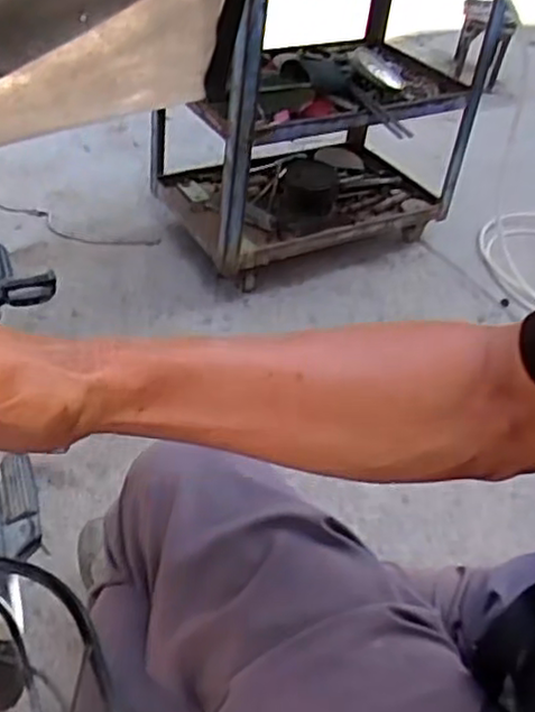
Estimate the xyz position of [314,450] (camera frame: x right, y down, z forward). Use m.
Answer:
(0.025, 0.050, 0.414)

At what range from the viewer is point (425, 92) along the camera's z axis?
1709mm

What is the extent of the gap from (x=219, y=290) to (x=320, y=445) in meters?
1.345

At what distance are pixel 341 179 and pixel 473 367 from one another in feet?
5.177

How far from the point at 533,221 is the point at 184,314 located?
1.058 m

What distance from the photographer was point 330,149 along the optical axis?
2004mm

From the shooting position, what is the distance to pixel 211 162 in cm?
186.2

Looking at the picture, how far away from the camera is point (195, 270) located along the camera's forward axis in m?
1.788

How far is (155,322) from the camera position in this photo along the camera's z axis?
1638 mm

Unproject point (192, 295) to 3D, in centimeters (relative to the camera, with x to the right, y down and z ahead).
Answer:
(-17.3, -14.0, 172.5)

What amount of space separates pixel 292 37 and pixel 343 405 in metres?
1.600

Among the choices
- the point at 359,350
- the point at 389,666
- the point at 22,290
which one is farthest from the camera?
the point at 22,290

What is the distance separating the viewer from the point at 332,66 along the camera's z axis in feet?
5.503

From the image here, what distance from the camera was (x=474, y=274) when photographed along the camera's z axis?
189.3 cm

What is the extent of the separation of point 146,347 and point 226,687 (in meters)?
0.255

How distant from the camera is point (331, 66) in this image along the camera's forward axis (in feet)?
5.500

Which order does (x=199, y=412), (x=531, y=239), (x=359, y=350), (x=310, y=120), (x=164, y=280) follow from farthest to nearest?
1. (x=531, y=239)
2. (x=164, y=280)
3. (x=310, y=120)
4. (x=359, y=350)
5. (x=199, y=412)

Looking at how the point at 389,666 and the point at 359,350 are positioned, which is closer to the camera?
the point at 359,350

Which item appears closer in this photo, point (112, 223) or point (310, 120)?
point (310, 120)

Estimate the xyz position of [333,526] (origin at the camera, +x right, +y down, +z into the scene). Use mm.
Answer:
(47, 121, 561)

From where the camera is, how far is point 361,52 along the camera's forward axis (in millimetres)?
1701

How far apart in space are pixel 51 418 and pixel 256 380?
11.1cm

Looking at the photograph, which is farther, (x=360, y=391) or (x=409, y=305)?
(x=409, y=305)
